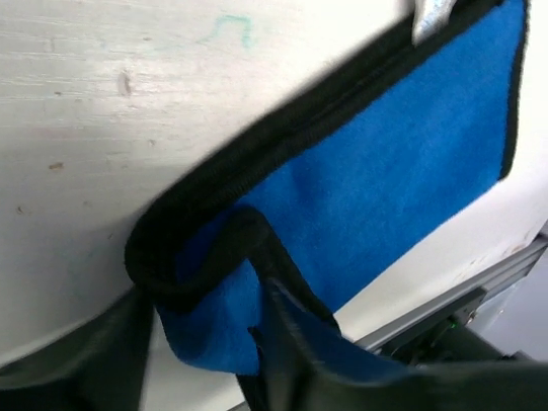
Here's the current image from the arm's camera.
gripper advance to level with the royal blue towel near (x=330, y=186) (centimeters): 4
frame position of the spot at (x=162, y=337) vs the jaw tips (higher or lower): lower
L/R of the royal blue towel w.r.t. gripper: right
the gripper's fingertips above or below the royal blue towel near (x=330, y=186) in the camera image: below
